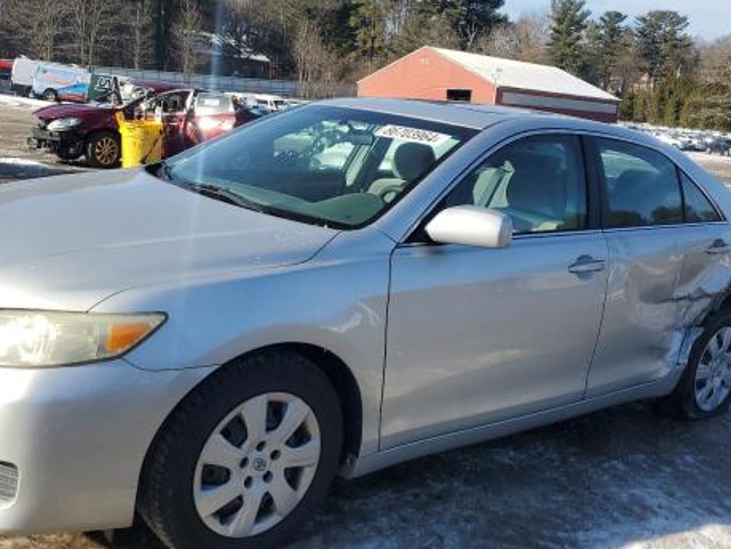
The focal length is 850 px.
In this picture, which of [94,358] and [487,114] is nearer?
[94,358]

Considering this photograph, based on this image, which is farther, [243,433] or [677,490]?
[677,490]

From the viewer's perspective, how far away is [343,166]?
3691mm

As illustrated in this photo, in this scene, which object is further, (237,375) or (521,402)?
(521,402)

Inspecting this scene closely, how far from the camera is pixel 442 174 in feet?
11.2

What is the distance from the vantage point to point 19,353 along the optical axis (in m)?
2.40

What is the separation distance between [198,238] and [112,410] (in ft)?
2.37

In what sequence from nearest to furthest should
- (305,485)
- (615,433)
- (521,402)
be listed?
(305,485) → (521,402) → (615,433)

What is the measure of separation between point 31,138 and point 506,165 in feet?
42.7

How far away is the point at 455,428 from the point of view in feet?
11.3

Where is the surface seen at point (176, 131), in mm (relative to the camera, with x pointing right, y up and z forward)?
(-3240, 2448, 14343)

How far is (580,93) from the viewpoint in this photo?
5552 cm

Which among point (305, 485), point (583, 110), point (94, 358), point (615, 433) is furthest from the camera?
point (583, 110)

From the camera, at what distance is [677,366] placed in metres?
4.54

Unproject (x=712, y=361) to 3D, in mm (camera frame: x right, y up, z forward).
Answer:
(1939, -486, 4844)

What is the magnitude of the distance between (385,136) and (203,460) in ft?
5.70

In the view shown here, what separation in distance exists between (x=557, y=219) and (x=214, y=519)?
2.01m

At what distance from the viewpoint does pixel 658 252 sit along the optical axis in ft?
13.8

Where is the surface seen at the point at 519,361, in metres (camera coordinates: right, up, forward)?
(0.64, -0.36, 3.56)

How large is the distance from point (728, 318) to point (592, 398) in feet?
4.19

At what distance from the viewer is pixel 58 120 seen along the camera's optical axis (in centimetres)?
1433

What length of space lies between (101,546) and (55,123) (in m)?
12.7

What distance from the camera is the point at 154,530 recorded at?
2712 millimetres
